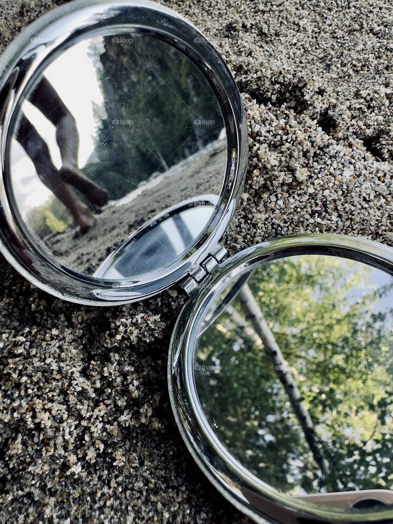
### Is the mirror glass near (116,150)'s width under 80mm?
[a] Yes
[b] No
a

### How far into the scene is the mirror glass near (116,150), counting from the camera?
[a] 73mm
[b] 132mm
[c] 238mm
b

